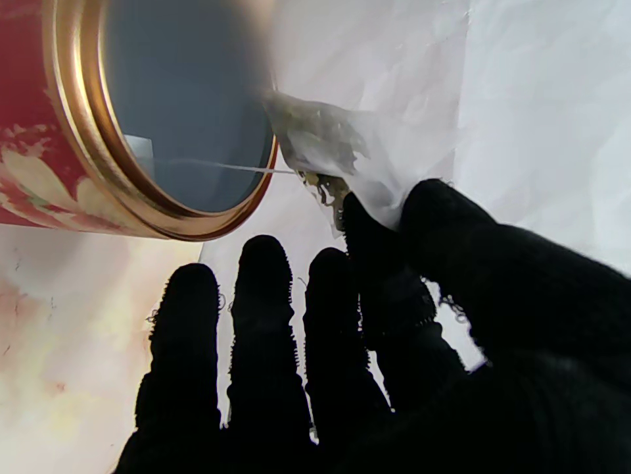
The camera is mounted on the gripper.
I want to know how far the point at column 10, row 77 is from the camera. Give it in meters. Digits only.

0.08

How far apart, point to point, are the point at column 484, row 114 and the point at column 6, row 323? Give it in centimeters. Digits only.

39

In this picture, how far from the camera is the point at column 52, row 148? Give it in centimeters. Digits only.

9

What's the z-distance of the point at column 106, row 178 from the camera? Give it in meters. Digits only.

0.09

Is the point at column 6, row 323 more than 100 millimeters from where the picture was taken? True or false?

True

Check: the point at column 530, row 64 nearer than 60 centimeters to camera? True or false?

True

